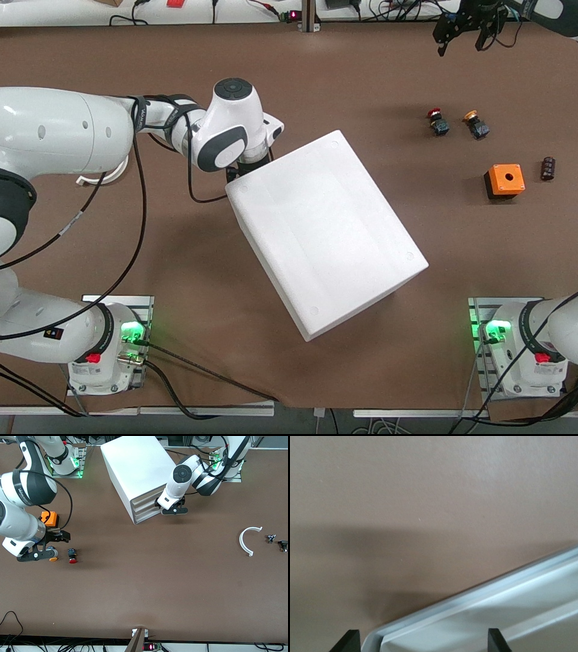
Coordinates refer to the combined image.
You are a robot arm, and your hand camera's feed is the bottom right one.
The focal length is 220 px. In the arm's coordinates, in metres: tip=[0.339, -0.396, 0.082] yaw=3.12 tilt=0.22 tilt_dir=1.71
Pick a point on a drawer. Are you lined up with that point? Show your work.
Drawer: pixel (492, 611)
Spot straight below the gripper: (426, 582)
Gap right in the image ≈ 0.069 m
Gap up in the image ≈ -0.021 m
Image right, in the arm's axes = (cos(yaw), sin(yaw)) = (cos(3.12), sin(3.12)) = (-1.000, 0.022)
Image up, in the arm's axes = (-sin(yaw), cos(yaw)) = (-0.022, -1.000)
Move = gap right × image right + gap up × image up = 0.069 × (-1.000, 0.022) + (-0.021) × (-0.022, -1.000) = (-0.069, 0.023) m
Target = tip + move = (0.339, -0.396) + (-0.069, 0.023) = (0.270, -0.373) m
Length of the move = √((-0.069)² + 0.023²) = 0.073 m
Lined up (within 0.02 m)? 0.073 ≥ 0.02, so no
